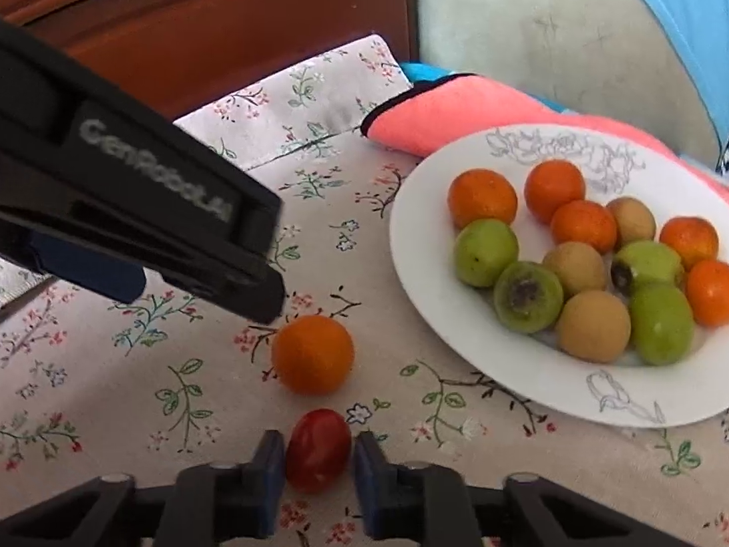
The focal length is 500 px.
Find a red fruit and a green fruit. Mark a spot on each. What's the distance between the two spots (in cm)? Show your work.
Red fruit: at (321, 439), depth ~ 15.7 cm
Green fruit: at (488, 246), depth ~ 19.3 cm
Difference in the image plane ~ 9.7 cm
Depth difference = 19.3 - 15.7 = 3.6 cm
Distance = sqrt(difference in the image plane**2 + depth difference**2) = sqrt(9.7**2 + 3.6**2) = 10.3 cm
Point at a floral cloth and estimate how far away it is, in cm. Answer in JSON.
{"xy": [65, 388], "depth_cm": 21.2}
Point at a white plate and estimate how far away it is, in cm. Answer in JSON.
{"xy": [725, 363], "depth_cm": 15.3}
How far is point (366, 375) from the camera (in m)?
0.195
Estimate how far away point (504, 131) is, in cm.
27.0
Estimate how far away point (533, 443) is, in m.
0.162
